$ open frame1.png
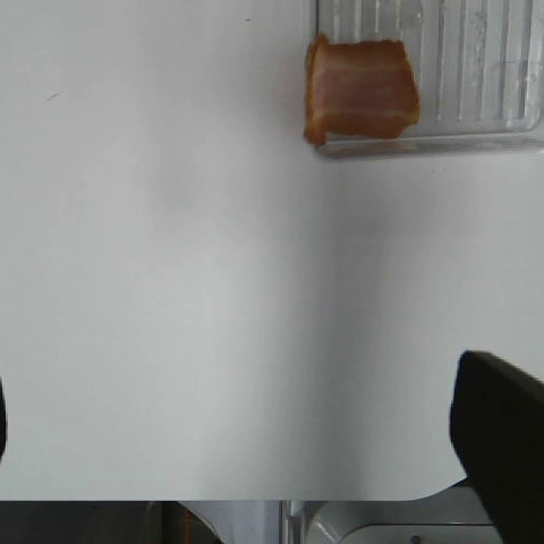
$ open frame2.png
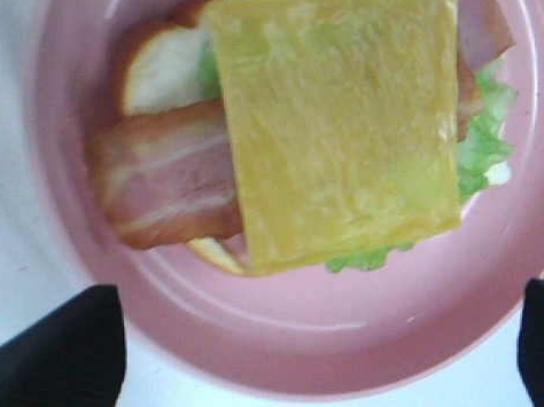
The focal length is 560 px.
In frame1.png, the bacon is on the right.
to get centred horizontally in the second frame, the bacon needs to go right.
